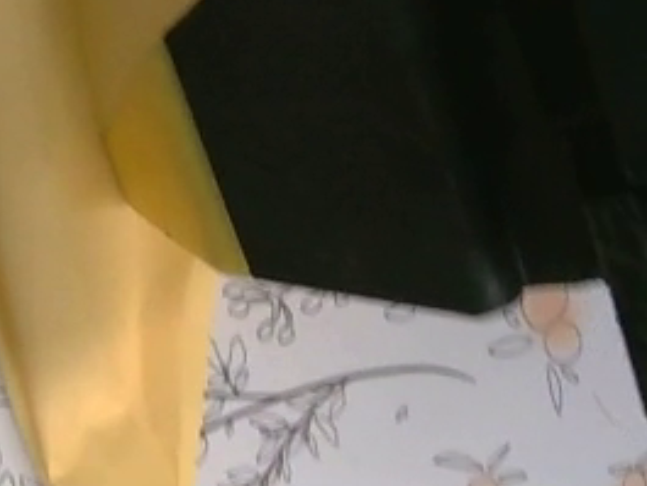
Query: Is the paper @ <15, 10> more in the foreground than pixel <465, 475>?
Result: yes
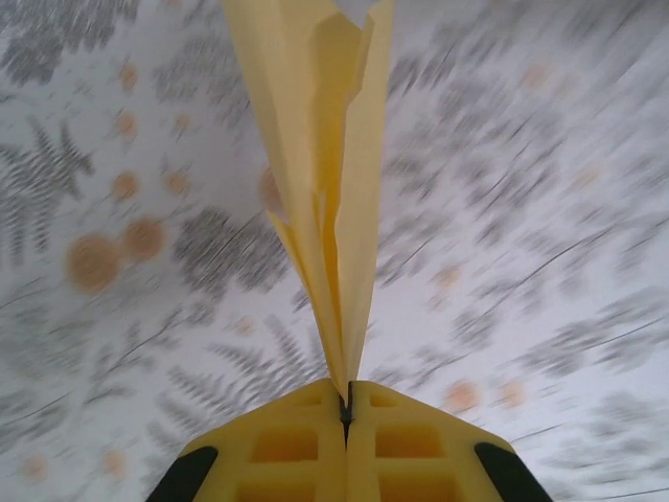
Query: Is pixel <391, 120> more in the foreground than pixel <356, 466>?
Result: no
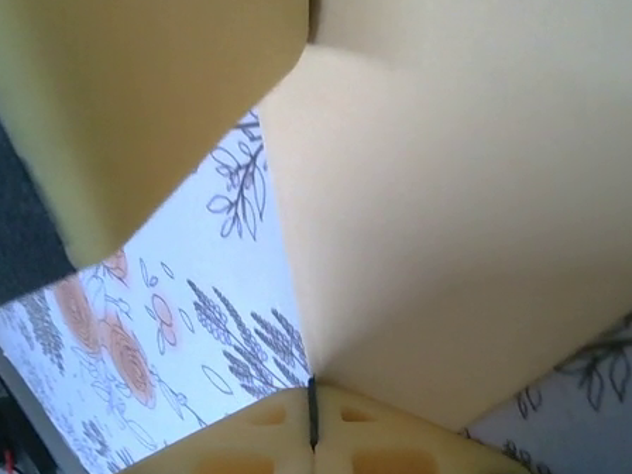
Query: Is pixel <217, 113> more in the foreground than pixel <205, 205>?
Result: yes
